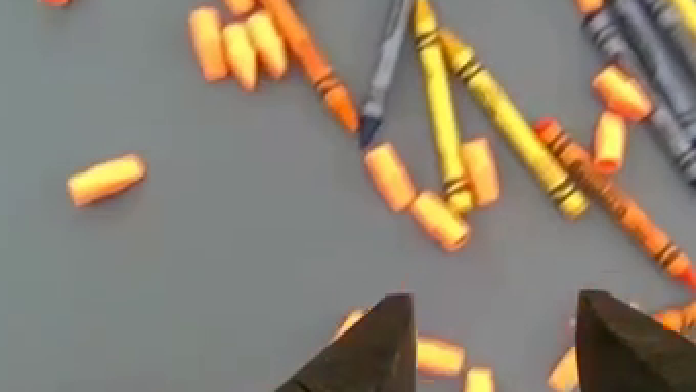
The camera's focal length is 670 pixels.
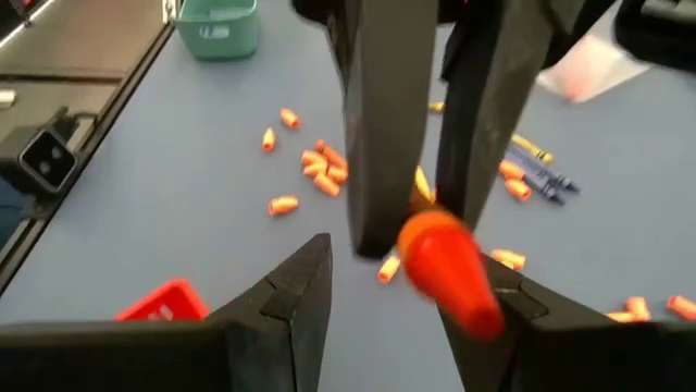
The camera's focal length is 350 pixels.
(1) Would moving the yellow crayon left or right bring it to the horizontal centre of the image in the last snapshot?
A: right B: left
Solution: B
